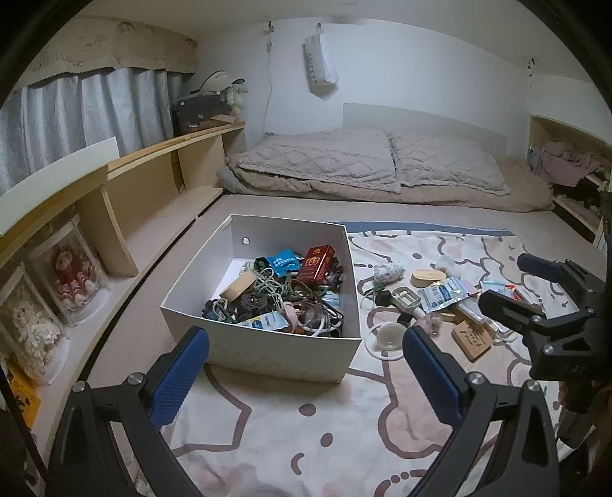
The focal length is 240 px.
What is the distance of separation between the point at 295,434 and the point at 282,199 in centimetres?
84.7

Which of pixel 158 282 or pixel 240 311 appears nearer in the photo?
pixel 240 311

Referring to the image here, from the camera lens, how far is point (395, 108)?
3.335 feet

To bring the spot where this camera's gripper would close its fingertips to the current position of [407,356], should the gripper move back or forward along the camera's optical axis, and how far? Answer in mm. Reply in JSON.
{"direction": "back", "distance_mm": 31}

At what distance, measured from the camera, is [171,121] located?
884 mm

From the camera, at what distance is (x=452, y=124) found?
1002 mm

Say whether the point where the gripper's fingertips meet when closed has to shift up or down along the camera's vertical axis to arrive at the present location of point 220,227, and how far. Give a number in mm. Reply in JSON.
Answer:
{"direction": "up", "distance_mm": 105}

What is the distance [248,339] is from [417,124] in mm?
1364

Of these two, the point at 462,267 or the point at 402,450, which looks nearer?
the point at 402,450

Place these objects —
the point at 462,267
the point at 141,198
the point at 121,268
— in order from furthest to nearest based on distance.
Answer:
1. the point at 141,198
2. the point at 462,267
3. the point at 121,268

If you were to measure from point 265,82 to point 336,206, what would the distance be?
2.792 ft

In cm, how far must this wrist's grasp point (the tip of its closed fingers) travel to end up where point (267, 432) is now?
21.8

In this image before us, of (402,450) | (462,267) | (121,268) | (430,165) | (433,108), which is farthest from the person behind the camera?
(433,108)

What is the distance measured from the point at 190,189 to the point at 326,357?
1068 millimetres

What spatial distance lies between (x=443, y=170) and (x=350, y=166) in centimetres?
44.4

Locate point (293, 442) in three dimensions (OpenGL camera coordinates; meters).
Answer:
(-0.013, -0.225, -0.232)

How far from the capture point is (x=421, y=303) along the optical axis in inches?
16.64

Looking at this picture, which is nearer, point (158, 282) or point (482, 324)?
point (482, 324)

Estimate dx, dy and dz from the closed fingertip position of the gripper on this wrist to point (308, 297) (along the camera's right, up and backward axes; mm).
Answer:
(8, -25, -269)

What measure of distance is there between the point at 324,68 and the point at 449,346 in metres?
1.22

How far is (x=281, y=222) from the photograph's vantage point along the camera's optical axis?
0.51m

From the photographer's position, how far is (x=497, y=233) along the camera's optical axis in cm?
61.8

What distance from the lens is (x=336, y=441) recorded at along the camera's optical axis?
0.765ft

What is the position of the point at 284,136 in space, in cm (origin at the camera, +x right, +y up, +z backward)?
(-10.5, 65.6, -110.4)

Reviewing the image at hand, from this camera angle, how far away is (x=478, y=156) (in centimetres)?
89.4

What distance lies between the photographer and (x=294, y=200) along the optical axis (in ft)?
3.06

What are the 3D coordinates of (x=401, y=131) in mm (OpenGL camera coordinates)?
(527, 712, -1058)
